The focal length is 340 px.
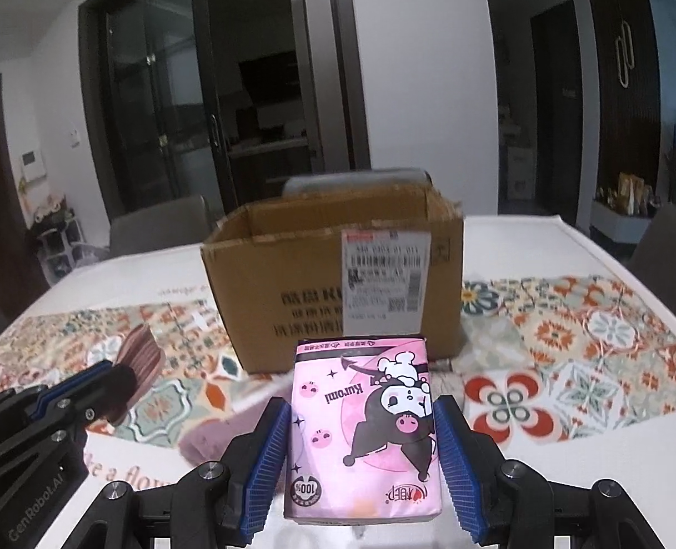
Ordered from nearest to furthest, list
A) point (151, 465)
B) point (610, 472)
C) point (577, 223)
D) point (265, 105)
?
point (610, 472), point (151, 465), point (577, 223), point (265, 105)

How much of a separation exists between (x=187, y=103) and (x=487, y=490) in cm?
193.4

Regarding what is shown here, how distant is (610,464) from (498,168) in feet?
4.810

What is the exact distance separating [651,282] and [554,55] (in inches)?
119.54

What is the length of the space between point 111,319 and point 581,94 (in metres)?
3.122

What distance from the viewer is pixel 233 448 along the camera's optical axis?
87 millimetres

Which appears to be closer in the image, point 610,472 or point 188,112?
point 610,472

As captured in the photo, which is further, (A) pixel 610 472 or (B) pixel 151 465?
(B) pixel 151 465

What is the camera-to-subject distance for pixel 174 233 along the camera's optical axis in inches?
33.85

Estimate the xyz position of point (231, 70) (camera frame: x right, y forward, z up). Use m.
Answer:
(-1.170, 3.111, 2.235)

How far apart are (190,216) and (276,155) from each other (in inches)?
106.31

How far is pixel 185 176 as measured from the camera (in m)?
1.713

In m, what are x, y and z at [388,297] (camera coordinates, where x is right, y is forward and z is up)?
(0.045, 0.302, -0.021)

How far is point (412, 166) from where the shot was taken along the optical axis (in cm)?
145.5

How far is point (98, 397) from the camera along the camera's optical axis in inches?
4.64

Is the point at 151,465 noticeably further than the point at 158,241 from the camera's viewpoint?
No

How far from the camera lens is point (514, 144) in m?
3.115

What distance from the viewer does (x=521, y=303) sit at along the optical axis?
0.405 meters

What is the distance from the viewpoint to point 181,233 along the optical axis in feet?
2.811

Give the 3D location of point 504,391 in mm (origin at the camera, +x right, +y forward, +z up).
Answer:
(156, 281, -108)

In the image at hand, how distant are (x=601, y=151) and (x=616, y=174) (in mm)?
227

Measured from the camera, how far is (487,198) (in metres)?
1.468

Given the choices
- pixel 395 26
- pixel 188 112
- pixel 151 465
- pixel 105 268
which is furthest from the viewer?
pixel 188 112
